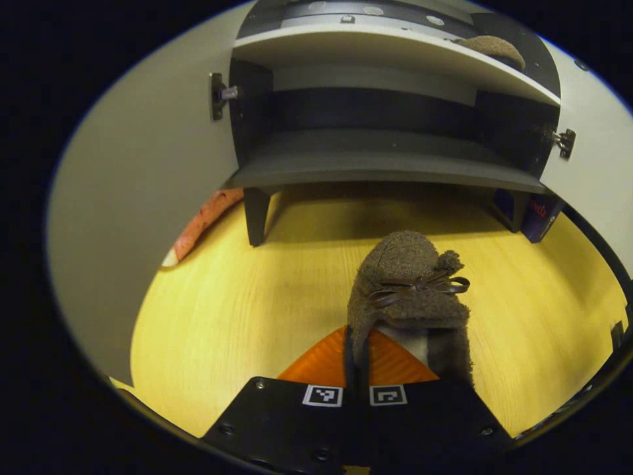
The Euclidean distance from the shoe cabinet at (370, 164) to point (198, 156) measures 16.5 centimetres.
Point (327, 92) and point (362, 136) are 16.1 centimetres apart.
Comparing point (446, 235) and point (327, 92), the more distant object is point (327, 92).
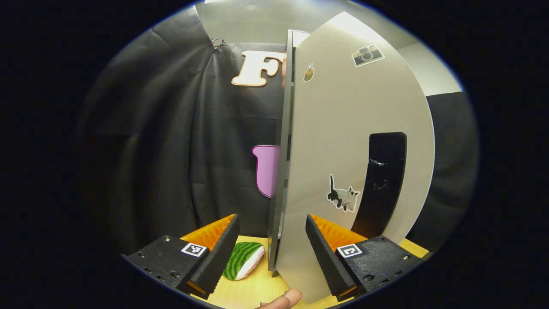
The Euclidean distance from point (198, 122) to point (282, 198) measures 53.9 centimetres.
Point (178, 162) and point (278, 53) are 81.4 centimetres apart.
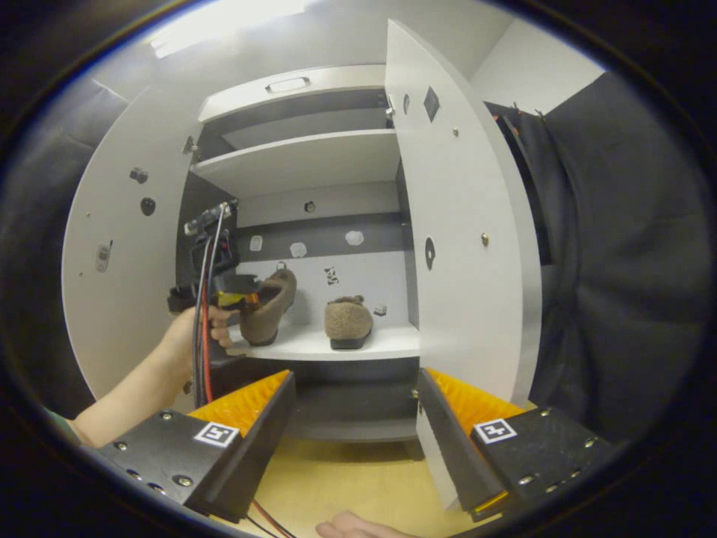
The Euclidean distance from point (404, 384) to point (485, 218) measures 56.4 centimetres.
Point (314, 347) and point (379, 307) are 27.3 centimetres apart.
